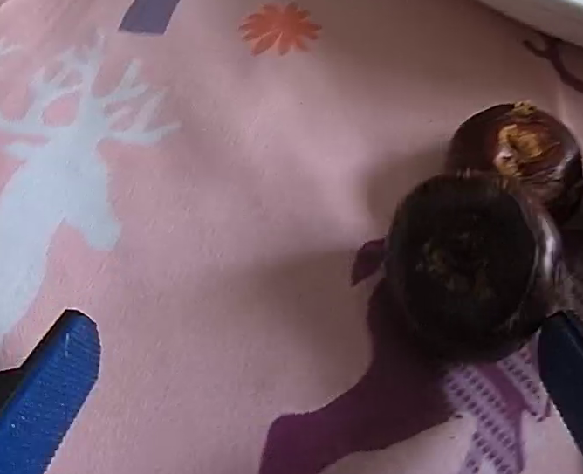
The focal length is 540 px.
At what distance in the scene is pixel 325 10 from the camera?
0.675ft

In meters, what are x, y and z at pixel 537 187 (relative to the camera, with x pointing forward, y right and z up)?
(0.130, 0.064, 0.012)

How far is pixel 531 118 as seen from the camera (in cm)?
14.1

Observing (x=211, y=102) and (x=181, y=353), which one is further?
(x=211, y=102)

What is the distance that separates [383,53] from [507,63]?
0.155ft

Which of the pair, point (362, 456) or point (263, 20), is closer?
point (362, 456)

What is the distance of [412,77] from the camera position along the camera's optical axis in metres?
0.18

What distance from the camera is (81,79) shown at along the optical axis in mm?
196

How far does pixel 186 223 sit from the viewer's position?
0.515 ft

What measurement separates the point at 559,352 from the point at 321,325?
60mm

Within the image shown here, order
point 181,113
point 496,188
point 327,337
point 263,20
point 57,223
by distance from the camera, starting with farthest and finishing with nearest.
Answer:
point 263,20
point 181,113
point 57,223
point 327,337
point 496,188

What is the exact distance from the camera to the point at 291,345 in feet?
0.44

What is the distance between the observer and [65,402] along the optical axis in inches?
3.93

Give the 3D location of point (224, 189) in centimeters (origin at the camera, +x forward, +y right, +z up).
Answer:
(16.2, -2.0, 1.4)

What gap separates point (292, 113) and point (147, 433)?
0.11m

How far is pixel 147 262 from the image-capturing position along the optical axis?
0.494 feet

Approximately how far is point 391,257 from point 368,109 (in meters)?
0.07

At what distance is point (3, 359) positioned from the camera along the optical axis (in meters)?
0.14

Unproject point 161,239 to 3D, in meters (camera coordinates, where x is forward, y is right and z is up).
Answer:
(0.154, -0.038, -0.001)

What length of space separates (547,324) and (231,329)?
77 millimetres

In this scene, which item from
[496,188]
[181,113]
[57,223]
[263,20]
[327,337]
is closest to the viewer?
[496,188]

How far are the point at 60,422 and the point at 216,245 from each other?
0.230ft

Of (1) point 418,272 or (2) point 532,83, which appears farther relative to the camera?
(2) point 532,83
